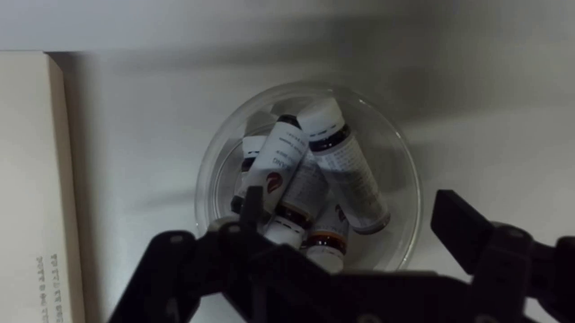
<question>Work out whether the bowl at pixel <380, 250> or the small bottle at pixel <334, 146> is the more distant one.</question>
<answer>The bowl, I'd say.</answer>
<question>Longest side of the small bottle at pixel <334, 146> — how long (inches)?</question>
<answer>Looks like 3.1 inches.</answer>
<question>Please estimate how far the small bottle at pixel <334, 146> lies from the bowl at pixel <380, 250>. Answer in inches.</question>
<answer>approx 4.0 inches</answer>
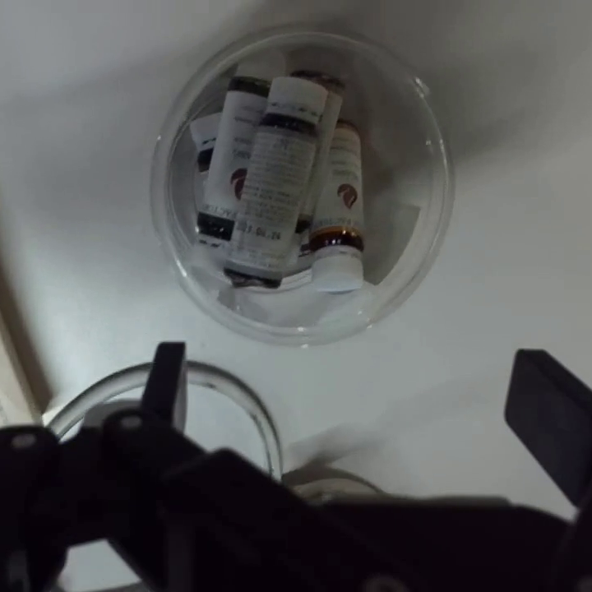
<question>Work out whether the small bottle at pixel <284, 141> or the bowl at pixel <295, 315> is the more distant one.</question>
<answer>The bowl, I'd say.</answer>
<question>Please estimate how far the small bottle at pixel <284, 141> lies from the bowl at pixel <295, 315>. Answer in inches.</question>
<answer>approx 3.2 inches</answer>
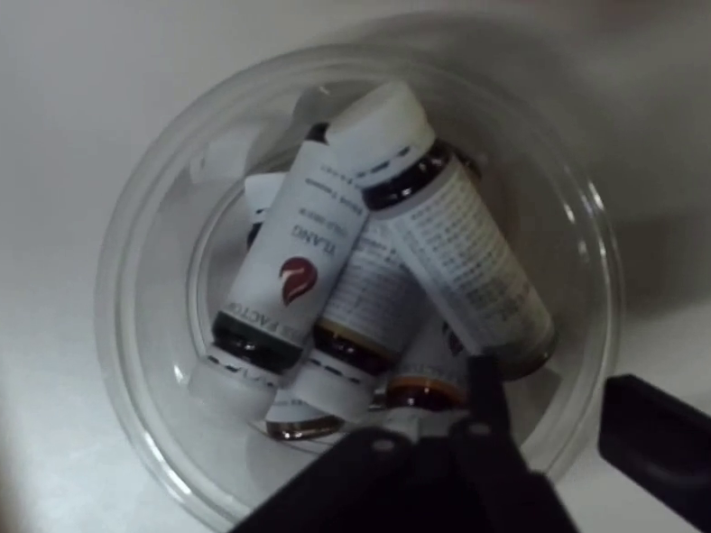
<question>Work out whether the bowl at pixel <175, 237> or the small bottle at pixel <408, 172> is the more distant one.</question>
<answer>The bowl, I'd say.</answer>
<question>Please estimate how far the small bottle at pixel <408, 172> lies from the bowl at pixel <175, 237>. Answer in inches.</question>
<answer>approx 3.6 inches</answer>
